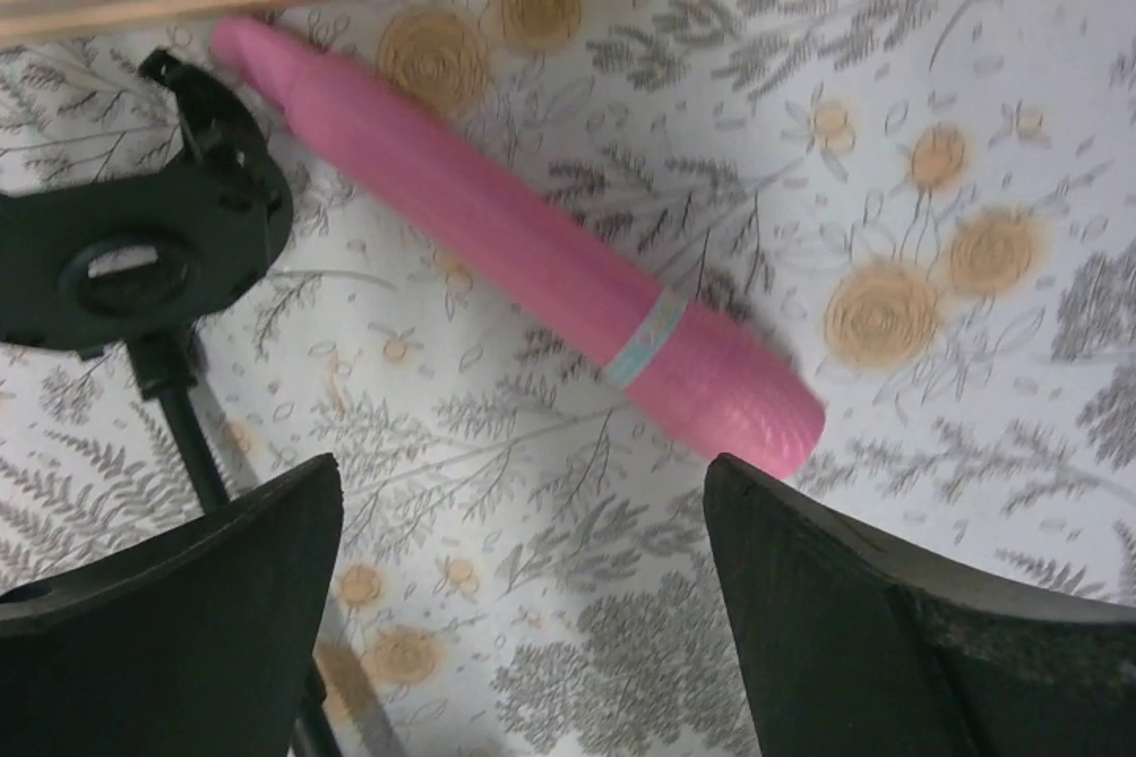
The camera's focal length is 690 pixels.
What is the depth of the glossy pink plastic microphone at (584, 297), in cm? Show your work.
Physical size ≈ 23.9 cm
Edge pixels: (211, 41), (809, 452)
Size in pixels = √((809 - 211)² + (452 - 41)²) = 726 px
Depth = focal length · physical size / size in pixels = 690 · 23.9 / 726 = 22.7 cm
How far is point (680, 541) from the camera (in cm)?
27.5
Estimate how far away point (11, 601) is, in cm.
7.7
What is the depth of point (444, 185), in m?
0.216
